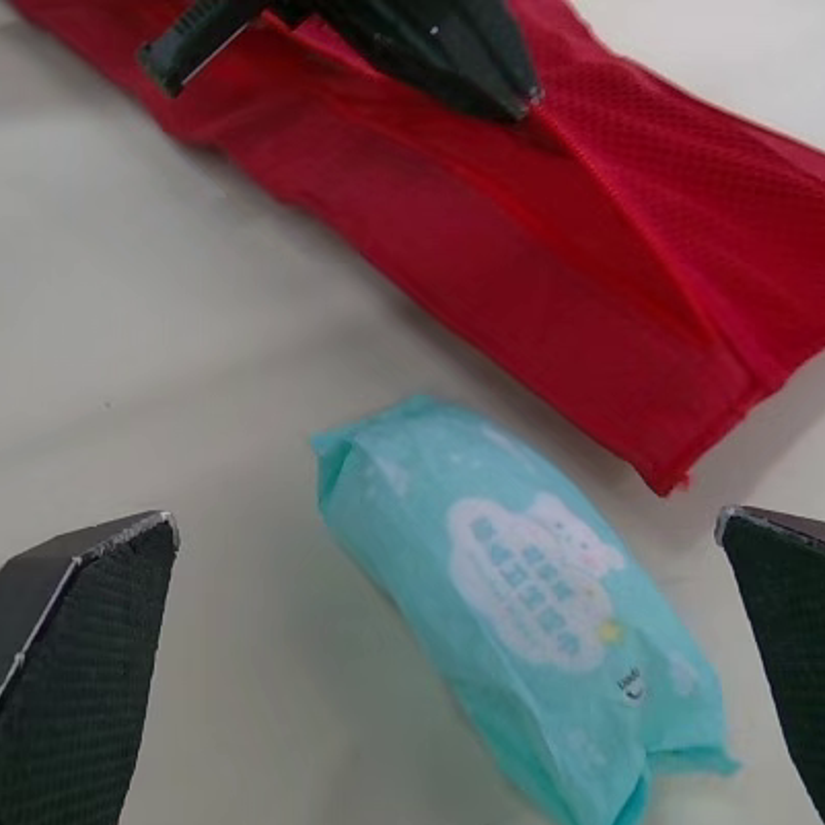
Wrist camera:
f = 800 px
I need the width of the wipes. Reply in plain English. Close to 4.4 cm.
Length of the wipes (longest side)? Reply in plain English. It comes to about 9.2 cm.
